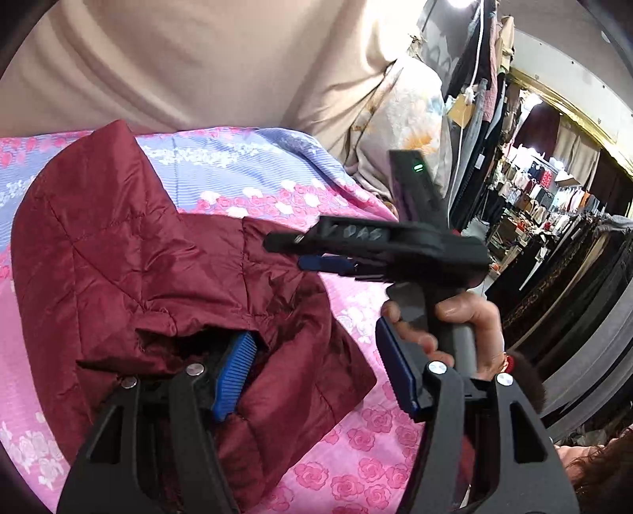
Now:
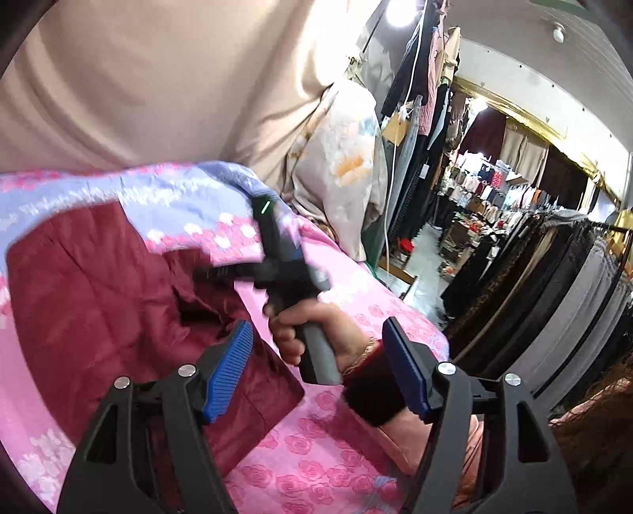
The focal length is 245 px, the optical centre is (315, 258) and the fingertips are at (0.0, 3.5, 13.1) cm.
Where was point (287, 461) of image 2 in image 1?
[347, 458]
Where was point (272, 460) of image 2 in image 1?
[331, 457]
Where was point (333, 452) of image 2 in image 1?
[395, 449]
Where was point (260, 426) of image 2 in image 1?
[327, 419]
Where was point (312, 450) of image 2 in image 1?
[375, 447]
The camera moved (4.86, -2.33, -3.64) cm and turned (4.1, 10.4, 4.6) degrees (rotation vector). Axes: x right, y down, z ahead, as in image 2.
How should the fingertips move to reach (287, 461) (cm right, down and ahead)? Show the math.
Match in image 1: (347, 458)
Lens distortion: too large to triangulate
Estimated depth ~ 20.6 cm
Right of the camera ~ -3.2 cm
Down from the camera ~ 23.2 cm
From the fingertips = (right, down, depth) - fingertips = (-3.2, 23.2, 20.6) - (0.0, 3.5, 13.1) = (-3.2, 19.7, 7.5) cm
If I closed now, would that point be between the fingertips? no
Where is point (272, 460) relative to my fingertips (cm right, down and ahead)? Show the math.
Match in image 1: (331, 457)
Lens distortion: too large to triangulate
Estimated depth ~ 19.9 cm
Right of the camera ~ -4.8 cm
Down from the camera ~ 22.4 cm
From the fingertips = (right, down, depth) - fingertips = (-4.8, 22.4, 19.9) - (0.0, 3.5, 13.1) = (-4.8, 18.9, 6.8) cm
If I closed now, would that point be between the fingertips? no
